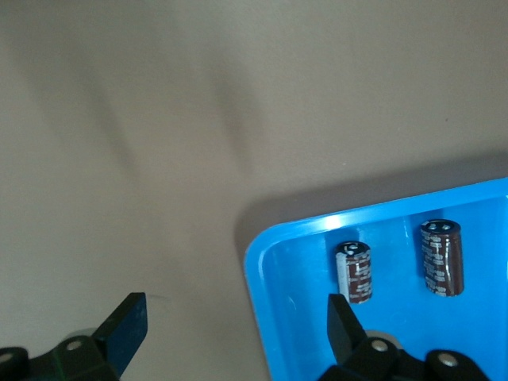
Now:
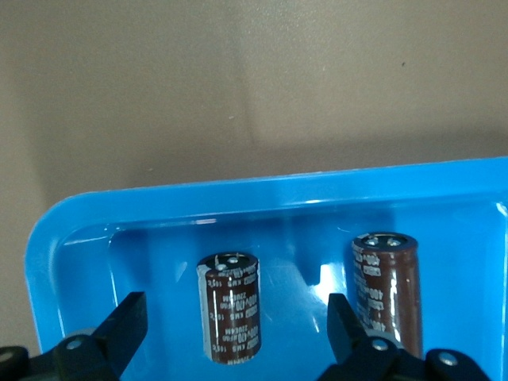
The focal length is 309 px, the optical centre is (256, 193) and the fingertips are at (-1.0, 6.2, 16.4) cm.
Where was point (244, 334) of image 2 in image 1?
[367, 286]
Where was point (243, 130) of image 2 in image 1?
[352, 170]
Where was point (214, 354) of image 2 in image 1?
[351, 299]
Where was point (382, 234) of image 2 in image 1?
[436, 220]
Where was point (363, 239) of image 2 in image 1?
[427, 225]
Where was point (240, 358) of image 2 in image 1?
[365, 299]
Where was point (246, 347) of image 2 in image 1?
[368, 293]
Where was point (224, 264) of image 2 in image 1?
[351, 250]
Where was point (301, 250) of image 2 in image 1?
[389, 236]
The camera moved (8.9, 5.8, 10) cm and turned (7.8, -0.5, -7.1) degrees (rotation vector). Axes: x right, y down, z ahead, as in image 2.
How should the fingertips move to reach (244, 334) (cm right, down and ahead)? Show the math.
Match in image 1: (367, 286)
Lens distortion: small
Corrected for the turn = (367, 286) rotated by (-7.8, 0.5, 7.1) degrees = (361, 349)
Shift in x = 361 - 244 = 117 px
Pixels from centre = 361 - 256 = 105 px
Depth = (focal length × move right - pixels from centre × move ahead) / shift = (309 × 8.9 - 105 × 10) / 117 = (2750.1 - 1050) / 117 = 1700.1 / 117 = 14.5 cm
Right of the camera = (x - centre x) × depth / focal length = (244 - 256) × 14.5 / 309 = -0.6 cm
Down from the camera = (y - centre y) × depth / focal length = (334 - 193) × 14.5 / 309 = 6.6 cm
Offset = (right, down, depth) - fingertips = (-0.6, 6.6, 14.5) - (-1.0, 6.2, 16.4) = (0.4, 0.4, -1.9) cm
Between the fingers? yes
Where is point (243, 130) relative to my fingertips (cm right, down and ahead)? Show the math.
Match in image 1: (352, 170)
Lens distortion: small
Corrected for the turn = (352, 170) rotated by (-7.8, 0.5, 7.1) degrees = (355, 224)
Shift in x = 355 - 243 = 112 px
Pixels from centre = 355 - 256 = 99 px
Depth = (focal length × move right - pixels from centre × move ahead) / shift = (309 × 8.9 - 99 × 10) / 112 = (2750.1 - 990) / 112 = 1760.1 / 112 = 15.7 cm
Right of the camera = (x - centre x) × depth / focal length = (243 - 256) × 15.7 / 309 = -0.7 cm
Down from the camera = (y - centre y) × depth / focal length = (130 - 193) × 15.7 / 309 = -3.2 cm
Offset = (right, down, depth) - fingertips = (-0.7, -3.2, 15.7) - (-1.0, 6.2, 16.4) = (0.3, -9.4, -0.7) cm
Between the fingers? no
